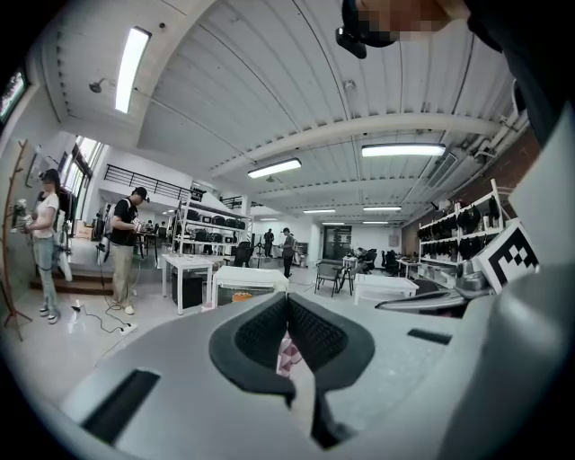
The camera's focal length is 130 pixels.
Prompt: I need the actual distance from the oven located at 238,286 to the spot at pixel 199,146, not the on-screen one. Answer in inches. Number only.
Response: 112.5

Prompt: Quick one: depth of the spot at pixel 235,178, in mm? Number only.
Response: 3672

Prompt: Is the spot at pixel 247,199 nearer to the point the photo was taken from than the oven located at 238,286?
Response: No

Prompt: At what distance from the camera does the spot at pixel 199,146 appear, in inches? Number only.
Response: 86.4

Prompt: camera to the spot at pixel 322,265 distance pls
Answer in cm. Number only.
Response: 311.2

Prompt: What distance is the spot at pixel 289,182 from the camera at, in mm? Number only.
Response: 3768

